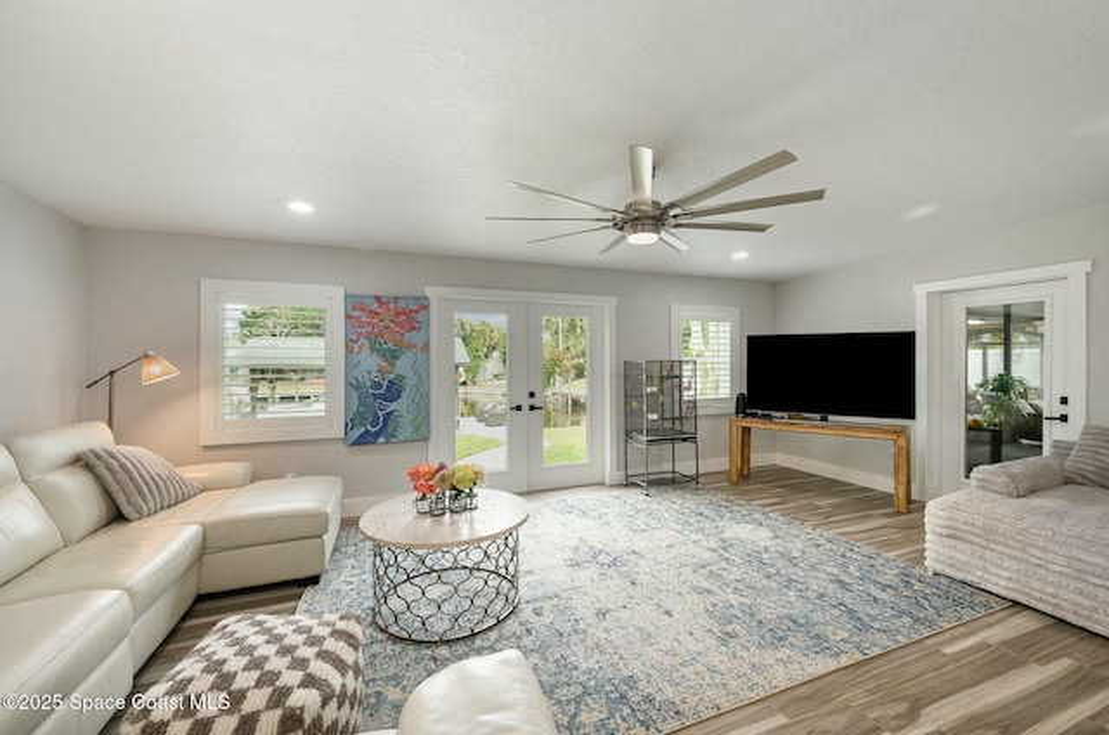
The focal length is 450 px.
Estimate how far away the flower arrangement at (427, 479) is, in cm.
260.0
